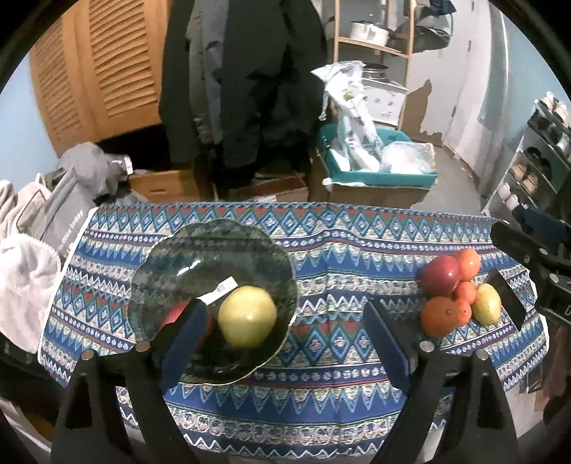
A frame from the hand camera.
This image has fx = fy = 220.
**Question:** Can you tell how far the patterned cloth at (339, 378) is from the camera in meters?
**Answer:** 0.210

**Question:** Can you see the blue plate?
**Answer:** No

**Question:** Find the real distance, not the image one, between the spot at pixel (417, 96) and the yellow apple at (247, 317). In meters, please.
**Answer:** 1.876

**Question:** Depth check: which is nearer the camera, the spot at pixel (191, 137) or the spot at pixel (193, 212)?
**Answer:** spot at pixel (193, 212)

